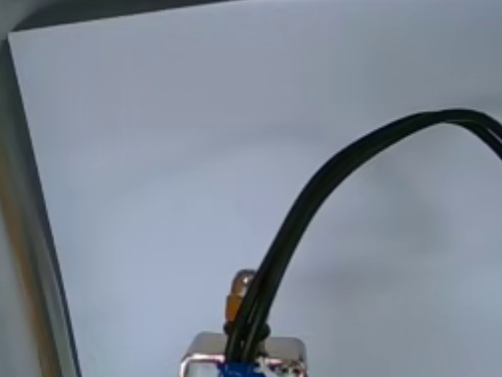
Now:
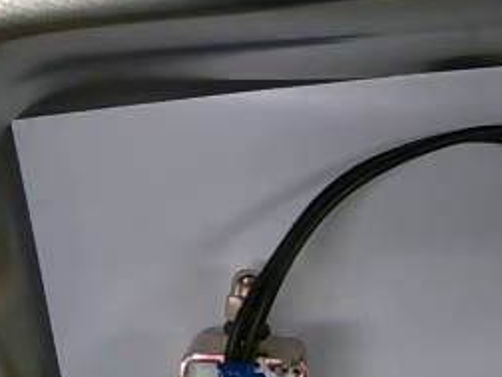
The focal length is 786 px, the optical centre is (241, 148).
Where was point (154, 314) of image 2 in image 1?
[125, 189]
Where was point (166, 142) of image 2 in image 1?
[128, 50]
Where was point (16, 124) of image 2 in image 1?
[13, 37]
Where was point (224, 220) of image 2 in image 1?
[176, 111]
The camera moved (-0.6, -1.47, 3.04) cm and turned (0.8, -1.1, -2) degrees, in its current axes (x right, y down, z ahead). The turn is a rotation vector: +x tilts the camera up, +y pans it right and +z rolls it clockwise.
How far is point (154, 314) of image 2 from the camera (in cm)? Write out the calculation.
Match in image 1: (125, 189)
Lens distortion: small
Corrected for the turn = (125, 189) rotated by (-0.8, 1.1, 2) degrees = (139, 196)
Disparity in y = 196 - 314 = -118 px
Pixels from centre = 196 - 148 = 48 px
Depth = (focal length * move down - pixels from centre * move ahead) / disparity = (786 * (-1.47) - 48 * 3.04) / (-118) = (-1155.42 - 145.92) / (-118) = -1301.34 / (-118) = 11.0 cm
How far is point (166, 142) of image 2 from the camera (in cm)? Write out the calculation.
Match in image 1: (128, 50)
Lens distortion: small
Corrected for the turn = (128, 50) rotated by (-0.8, 1.1, 2) degrees = (147, 58)
Disparity in y = 58 - 142 = -84 px
Pixels from centre = 58 - 148 = -90 px
Depth = (focal length * move down - pixels from centre * move ahead) / disparity = (786 * (-1.47) - (-90) * 3.04) / (-84) = (-1155.42 - (-273.6)) / (-84) = -881.82 / (-84) = 10.5 cm
